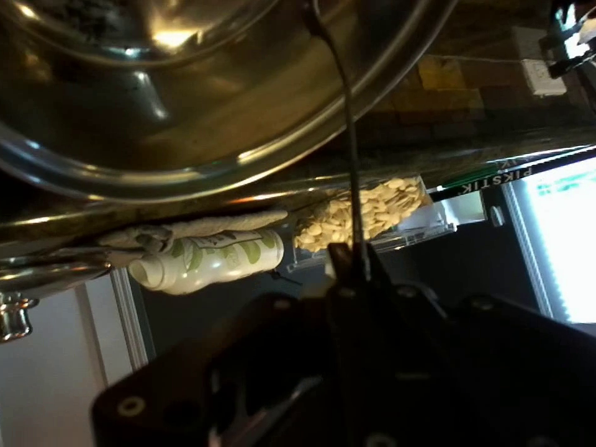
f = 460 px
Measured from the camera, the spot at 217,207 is 37 centimeters away.
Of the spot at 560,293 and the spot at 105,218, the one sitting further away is the spot at 560,293.
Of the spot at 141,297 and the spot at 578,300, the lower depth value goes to the spot at 141,297.
